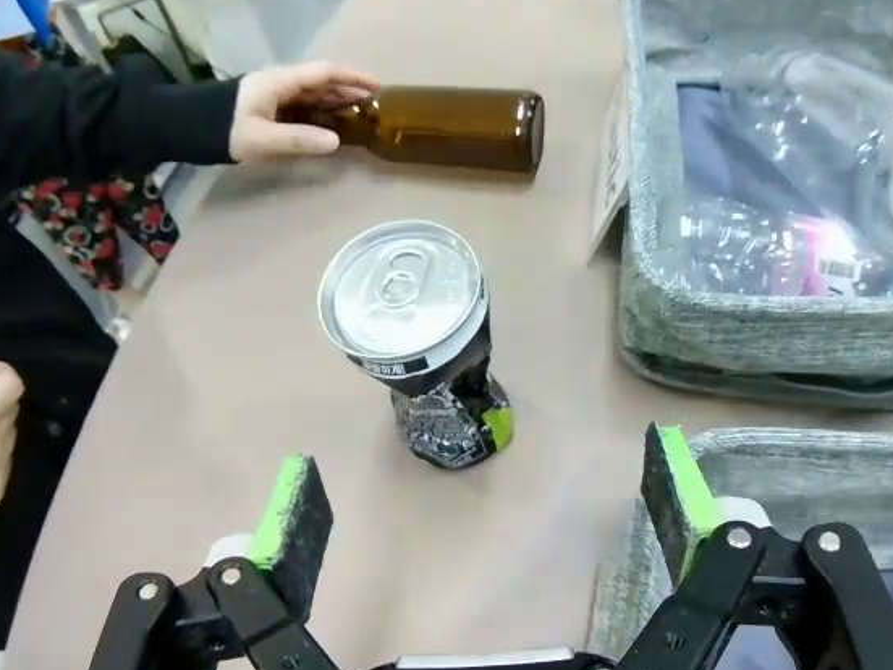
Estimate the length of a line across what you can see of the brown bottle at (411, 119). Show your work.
Real span ≈ 5.2 cm
Opposite edges: (408, 163), (414, 87)
Span in the image = √((414 − 408)² + (163 − 87)²) = 76 px
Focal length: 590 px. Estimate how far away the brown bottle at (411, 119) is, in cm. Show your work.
Depth = focal length × real span / span in the image = 590 × 5.2 / 76 = 40.4 cm
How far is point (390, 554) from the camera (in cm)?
25.6
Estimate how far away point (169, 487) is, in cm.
28.9
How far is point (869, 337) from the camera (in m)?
0.201
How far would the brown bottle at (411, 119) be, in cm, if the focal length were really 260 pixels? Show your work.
Depth = focal length × real span / span in the image = 260 × 5.2 / 76 = 17.8 cm
